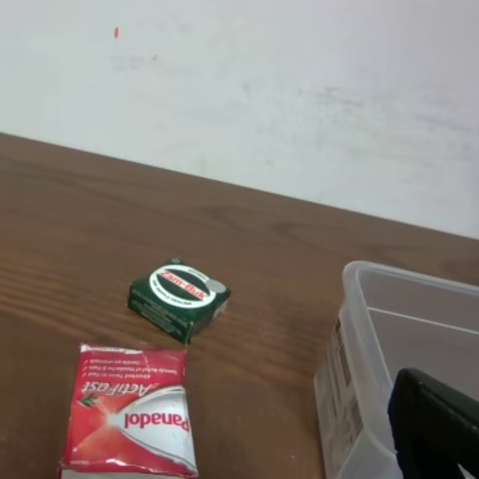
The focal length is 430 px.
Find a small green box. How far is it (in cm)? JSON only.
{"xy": [178, 298], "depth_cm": 34.3}
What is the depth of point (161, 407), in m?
0.243
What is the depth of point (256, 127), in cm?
57.3
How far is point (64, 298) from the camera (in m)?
0.362
